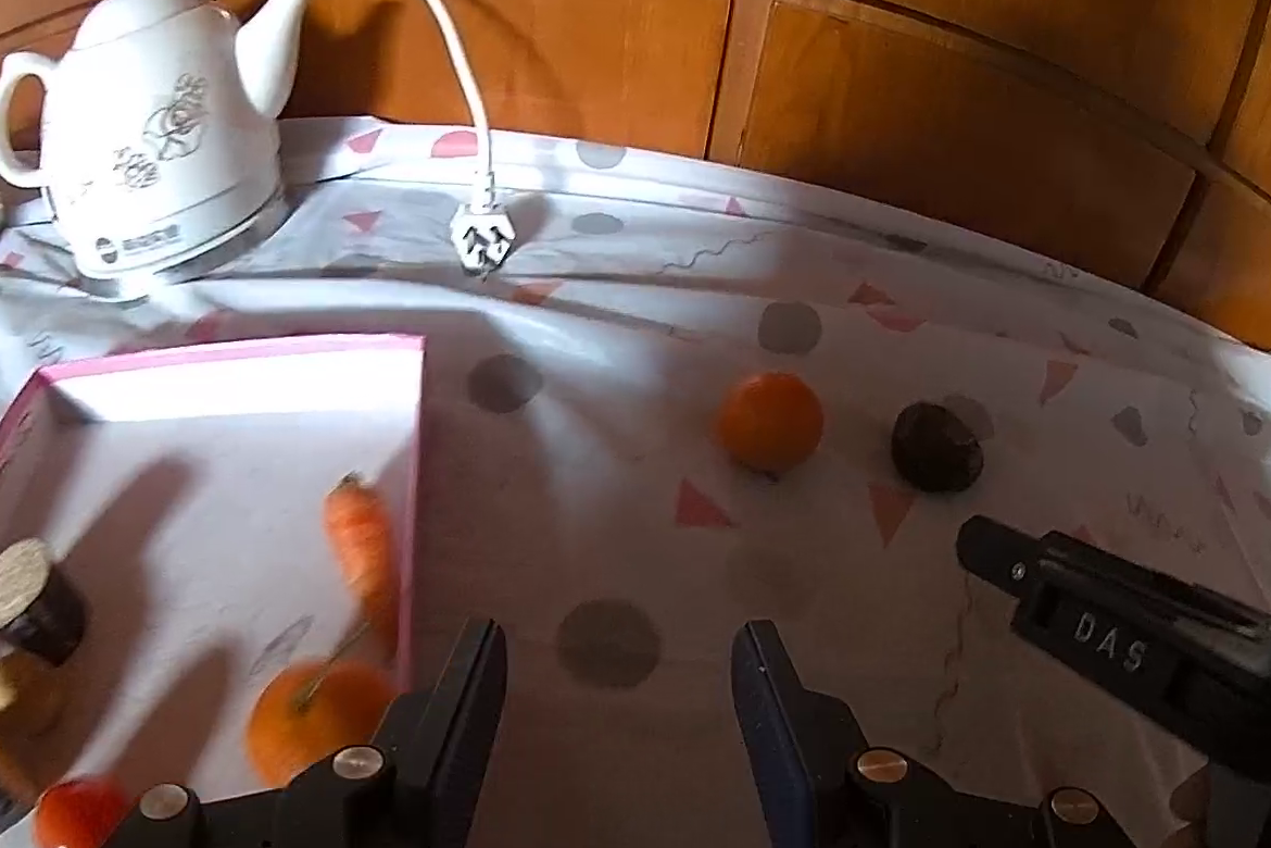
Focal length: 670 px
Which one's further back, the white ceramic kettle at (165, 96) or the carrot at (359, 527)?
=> the white ceramic kettle
